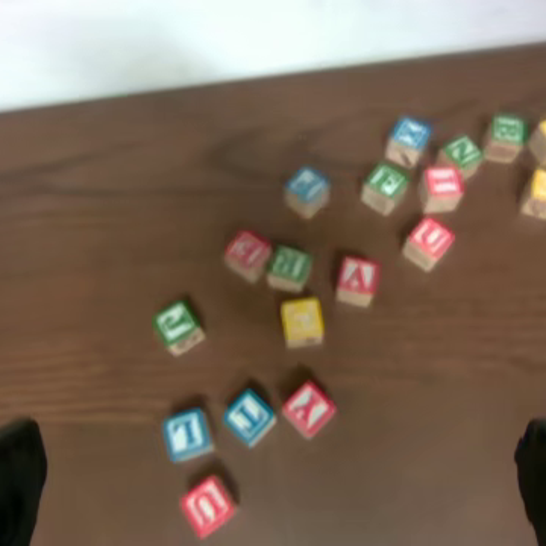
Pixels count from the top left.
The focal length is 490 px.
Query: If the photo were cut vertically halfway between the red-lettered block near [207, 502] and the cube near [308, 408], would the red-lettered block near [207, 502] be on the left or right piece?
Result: Left.
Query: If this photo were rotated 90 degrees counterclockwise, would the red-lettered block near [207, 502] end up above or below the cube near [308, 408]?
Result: Below.
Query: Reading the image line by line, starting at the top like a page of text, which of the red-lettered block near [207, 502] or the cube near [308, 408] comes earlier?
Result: The cube.
